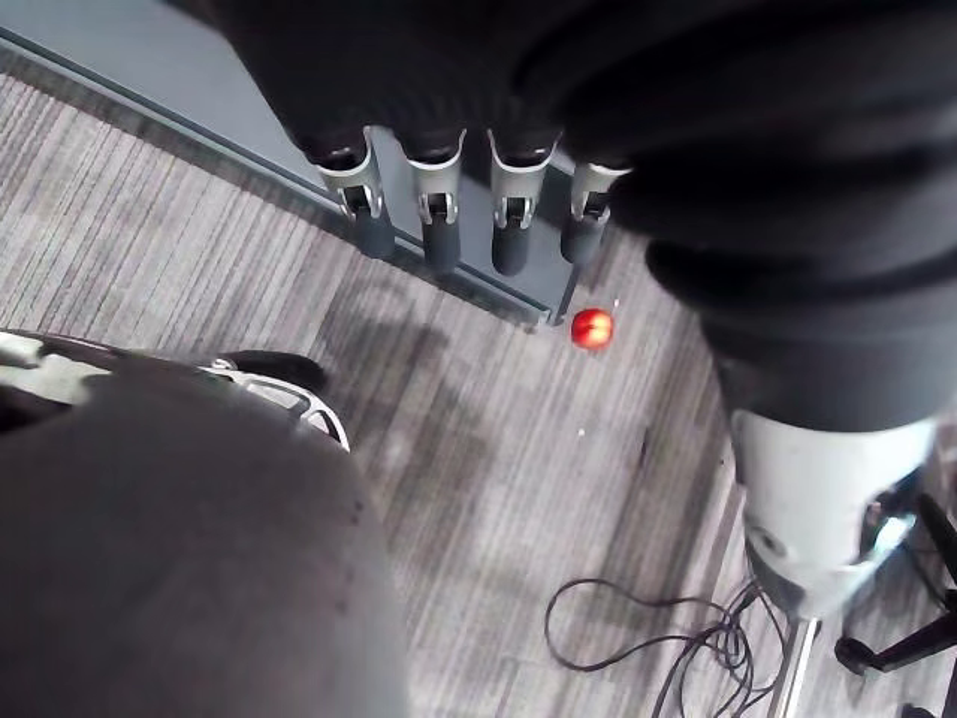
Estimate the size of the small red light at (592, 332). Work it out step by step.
Physical size ≈ 6.2 cm
Opposite edges: (592, 308), (592, 350)
Apparent size = 350 − 308 = 42 px
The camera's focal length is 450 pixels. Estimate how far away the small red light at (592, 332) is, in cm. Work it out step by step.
Depth = focal length × physical size / apparent size = 450 × 6.2 / 42 = 66.4 cm
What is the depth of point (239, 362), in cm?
53.1
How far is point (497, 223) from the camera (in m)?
0.16
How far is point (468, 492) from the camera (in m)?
0.65
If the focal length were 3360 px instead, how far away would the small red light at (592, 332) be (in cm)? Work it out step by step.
Depth = focal length × physical size / apparent size = 3360 × 6.2 / 42 = 496.0 cm
